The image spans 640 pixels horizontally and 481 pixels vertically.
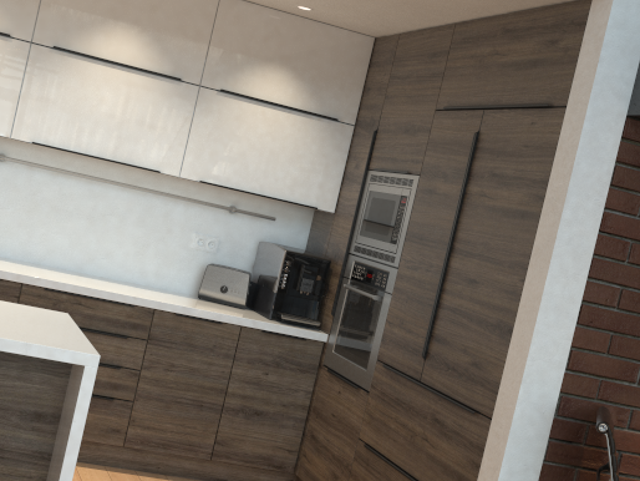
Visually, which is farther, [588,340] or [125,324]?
[125,324]

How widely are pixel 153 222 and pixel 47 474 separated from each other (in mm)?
2407

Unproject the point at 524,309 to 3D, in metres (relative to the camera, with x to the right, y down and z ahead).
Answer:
(0.72, 0.24, 3.99)

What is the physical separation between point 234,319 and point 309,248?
839 mm

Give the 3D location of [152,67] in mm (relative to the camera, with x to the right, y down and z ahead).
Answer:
(-831, -857, 5432)

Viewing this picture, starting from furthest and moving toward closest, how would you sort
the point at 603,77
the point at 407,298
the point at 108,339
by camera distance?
the point at 108,339 > the point at 407,298 > the point at 603,77

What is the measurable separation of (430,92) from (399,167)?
38 centimetres

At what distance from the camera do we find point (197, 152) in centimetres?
556

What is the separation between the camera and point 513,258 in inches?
163

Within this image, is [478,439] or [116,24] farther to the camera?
[116,24]

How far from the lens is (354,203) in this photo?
564cm

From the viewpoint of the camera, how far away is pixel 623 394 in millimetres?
4065

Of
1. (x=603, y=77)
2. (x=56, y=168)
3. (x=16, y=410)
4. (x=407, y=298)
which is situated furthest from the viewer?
(x=56, y=168)

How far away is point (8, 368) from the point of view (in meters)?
3.51

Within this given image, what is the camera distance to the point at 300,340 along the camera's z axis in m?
5.57

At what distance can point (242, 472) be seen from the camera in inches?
219

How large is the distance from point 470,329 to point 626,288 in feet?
2.00

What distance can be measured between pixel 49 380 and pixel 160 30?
2.39 meters

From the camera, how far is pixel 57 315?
4009mm

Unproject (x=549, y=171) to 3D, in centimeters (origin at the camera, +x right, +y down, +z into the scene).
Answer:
(82, -25, 403)

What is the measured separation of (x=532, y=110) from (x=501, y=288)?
681 mm

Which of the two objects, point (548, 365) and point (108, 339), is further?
point (108, 339)

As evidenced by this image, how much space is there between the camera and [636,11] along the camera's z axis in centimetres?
392
